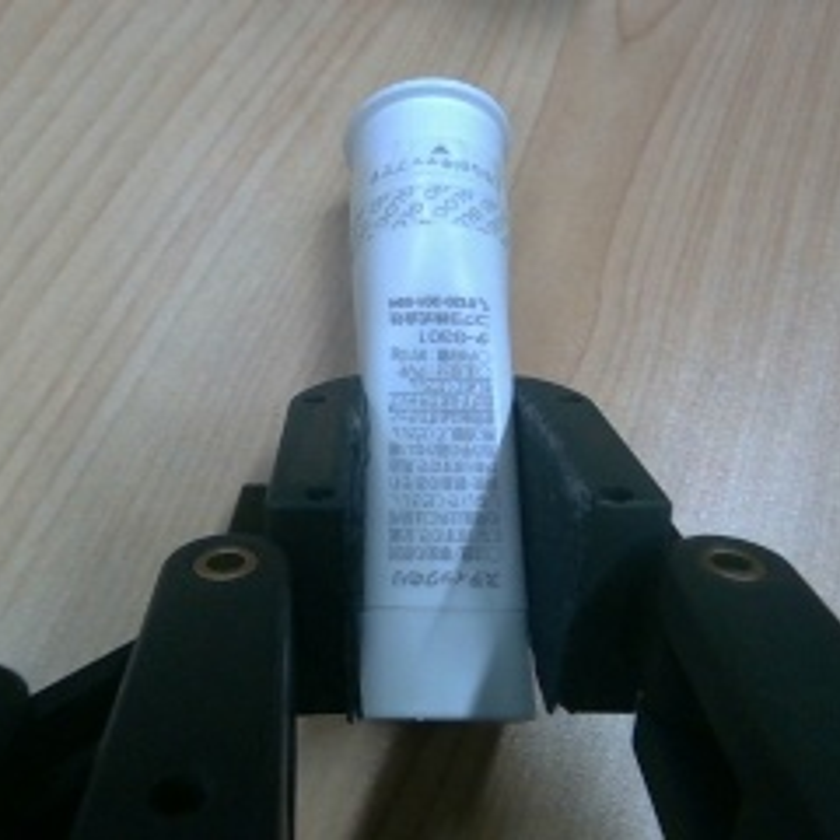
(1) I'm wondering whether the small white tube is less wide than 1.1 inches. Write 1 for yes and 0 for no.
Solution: 1
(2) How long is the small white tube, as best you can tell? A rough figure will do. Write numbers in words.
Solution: three inches
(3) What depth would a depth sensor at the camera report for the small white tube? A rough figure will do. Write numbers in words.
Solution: four inches
